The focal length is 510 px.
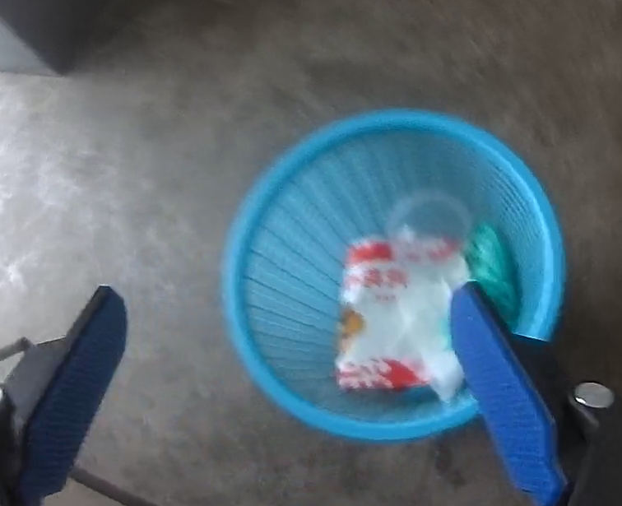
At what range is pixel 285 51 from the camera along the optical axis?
0.738 m

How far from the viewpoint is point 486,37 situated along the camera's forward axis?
63.7 centimetres

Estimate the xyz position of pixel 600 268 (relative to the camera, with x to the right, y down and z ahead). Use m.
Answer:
(0.320, 0.029, 0.498)

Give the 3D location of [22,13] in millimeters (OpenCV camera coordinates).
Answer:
(-556, -439, 774)

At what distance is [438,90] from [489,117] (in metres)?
0.082

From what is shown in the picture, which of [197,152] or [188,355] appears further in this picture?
[197,152]

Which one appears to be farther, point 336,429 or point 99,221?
point 99,221

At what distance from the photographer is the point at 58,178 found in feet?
2.652

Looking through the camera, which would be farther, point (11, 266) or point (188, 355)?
point (11, 266)

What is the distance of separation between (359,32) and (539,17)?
10.82 inches

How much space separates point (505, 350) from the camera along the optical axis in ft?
0.308

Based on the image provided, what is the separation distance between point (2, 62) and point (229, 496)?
1.020m

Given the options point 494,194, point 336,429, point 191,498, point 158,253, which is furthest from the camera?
point 158,253

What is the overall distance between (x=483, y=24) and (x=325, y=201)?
0.406 m

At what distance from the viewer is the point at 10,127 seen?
918mm

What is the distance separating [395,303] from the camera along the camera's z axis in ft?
1.510

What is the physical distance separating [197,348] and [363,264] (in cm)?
25.2

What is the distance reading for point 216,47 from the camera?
789 mm

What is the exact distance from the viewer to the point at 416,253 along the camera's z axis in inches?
18.66

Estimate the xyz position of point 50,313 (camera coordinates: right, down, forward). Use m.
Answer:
(-0.401, 0.106, 0.713)

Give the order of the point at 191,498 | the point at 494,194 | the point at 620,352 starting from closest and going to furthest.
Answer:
1. the point at 494,194
2. the point at 620,352
3. the point at 191,498

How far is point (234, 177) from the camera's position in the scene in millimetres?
690

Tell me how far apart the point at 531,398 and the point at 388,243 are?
16.51 inches
